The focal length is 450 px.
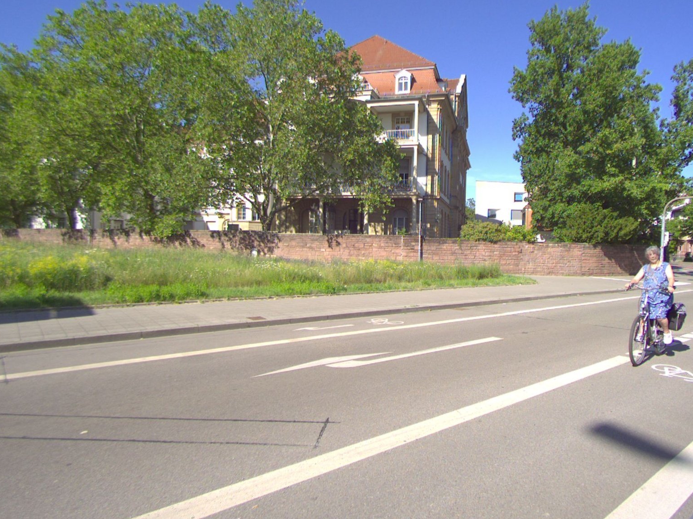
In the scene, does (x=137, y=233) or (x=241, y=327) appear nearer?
(x=241, y=327)

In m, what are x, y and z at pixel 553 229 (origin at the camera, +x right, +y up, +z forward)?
(30.76, 4.20, 64.60)

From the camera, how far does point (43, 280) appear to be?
11367 mm

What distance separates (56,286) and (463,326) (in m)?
9.85

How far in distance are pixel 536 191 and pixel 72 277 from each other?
196ft

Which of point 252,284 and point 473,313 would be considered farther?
point 252,284

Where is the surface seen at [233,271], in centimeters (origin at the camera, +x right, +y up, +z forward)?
(-369, -38, 1511)

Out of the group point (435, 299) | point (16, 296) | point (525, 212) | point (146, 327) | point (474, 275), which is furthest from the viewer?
point (525, 212)

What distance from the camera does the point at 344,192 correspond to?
136ft

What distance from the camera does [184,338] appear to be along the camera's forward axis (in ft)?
26.9

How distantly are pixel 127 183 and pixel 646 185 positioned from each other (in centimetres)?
3920

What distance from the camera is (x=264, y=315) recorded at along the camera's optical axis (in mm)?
10038

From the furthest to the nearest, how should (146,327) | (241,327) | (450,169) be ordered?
(450,169)
(241,327)
(146,327)

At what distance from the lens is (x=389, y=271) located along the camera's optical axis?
1855cm

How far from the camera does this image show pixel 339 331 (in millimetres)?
8939

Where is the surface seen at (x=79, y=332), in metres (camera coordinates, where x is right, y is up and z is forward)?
(-4.50, -1.20, 7.95)

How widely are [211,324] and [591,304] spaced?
1182cm

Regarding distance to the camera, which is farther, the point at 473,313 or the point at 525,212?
the point at 525,212

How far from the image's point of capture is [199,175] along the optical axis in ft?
92.2

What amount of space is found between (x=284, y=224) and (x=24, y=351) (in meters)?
39.9

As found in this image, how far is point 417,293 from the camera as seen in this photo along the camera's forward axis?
49.7 feet

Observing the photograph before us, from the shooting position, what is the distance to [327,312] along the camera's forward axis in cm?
1080

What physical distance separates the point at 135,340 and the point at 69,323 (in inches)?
68.1
